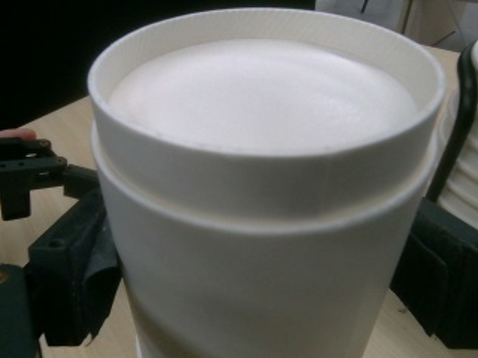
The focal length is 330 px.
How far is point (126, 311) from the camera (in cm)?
22.6
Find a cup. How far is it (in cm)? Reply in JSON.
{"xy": [260, 220], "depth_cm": 4.5}
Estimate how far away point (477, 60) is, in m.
0.143
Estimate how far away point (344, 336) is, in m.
0.067
